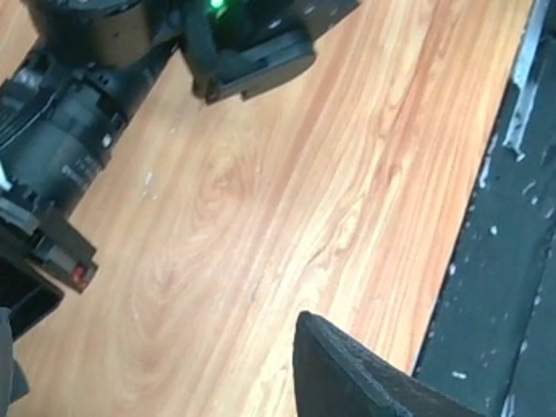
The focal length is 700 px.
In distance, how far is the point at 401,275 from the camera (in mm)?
494

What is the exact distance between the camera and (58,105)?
290mm

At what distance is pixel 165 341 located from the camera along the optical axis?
17.20 inches

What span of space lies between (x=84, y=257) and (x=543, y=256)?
0.343 metres

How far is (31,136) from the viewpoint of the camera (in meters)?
0.285

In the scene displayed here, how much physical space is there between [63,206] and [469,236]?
313 mm

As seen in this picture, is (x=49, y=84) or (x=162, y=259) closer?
(x=49, y=84)

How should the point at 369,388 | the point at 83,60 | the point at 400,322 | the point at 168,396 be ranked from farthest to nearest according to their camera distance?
the point at 400,322
the point at 168,396
the point at 83,60
the point at 369,388

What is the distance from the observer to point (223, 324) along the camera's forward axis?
45.0cm

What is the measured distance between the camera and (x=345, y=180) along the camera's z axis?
50.2 cm

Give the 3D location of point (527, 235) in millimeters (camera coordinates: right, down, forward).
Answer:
(171, 20, 525)

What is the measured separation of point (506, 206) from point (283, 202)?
0.531 feet

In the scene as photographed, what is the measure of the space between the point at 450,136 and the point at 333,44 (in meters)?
0.107

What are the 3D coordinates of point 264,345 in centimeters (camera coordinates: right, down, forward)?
(-1.0, 8.9, 45.4)

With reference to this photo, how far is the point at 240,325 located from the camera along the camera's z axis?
17.83 inches

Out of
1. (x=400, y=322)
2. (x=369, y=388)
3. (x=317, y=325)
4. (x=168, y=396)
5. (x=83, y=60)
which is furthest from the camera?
(x=400, y=322)

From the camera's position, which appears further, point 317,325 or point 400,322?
point 400,322

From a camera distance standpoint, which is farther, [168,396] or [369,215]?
[369,215]

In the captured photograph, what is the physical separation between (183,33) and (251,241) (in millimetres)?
195

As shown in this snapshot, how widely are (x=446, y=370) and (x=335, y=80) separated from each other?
0.708 ft

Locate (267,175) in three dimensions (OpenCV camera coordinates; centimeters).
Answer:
(-0.9, -2.2, 48.7)

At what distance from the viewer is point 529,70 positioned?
22.36 inches

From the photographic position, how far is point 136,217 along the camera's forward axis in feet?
1.488
